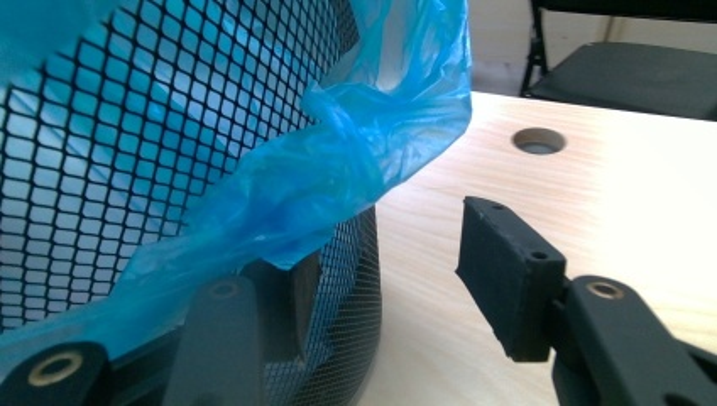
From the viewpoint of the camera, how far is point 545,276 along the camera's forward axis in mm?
70

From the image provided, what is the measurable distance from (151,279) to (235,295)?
0.02 meters

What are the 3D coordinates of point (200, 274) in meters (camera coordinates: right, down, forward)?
(-0.033, 0.015, 0.077)

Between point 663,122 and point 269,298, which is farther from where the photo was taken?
point 663,122

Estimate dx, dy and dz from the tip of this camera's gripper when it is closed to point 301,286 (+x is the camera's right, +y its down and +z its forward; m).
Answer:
(-0.021, 0.012, -0.032)

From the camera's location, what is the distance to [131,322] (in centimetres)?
7.5

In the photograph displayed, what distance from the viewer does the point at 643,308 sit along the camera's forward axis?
0.06 metres

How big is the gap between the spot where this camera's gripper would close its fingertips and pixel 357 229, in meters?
0.06

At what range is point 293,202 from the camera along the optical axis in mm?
80

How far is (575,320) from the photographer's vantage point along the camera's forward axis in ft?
0.20

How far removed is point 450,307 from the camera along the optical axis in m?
0.25

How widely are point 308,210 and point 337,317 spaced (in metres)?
0.10

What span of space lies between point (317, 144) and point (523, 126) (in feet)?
1.19

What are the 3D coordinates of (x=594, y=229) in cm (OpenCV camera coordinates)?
(17.7, 2.0, 27.3)

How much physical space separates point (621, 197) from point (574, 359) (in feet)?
0.95

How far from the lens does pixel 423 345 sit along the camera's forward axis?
0.756 ft

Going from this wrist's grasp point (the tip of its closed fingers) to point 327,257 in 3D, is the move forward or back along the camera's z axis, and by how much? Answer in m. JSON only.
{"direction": "forward", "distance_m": 0.032}

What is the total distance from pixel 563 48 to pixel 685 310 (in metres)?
1.39

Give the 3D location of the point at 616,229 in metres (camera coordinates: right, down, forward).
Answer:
(0.192, 0.020, 0.270)

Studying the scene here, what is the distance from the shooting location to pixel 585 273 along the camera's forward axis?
0.25 metres

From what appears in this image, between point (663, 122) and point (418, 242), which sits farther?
point (663, 122)

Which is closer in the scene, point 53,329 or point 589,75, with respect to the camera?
point 53,329

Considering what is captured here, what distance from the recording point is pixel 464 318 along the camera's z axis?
0.24m

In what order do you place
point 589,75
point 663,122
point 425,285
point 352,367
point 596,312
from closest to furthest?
point 596,312 → point 352,367 → point 425,285 → point 663,122 → point 589,75

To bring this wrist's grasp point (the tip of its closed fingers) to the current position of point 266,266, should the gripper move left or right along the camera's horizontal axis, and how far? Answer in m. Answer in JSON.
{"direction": "left", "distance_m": 0.028}

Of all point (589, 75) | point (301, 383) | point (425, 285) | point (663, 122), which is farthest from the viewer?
point (589, 75)

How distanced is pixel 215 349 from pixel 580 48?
1.25 m
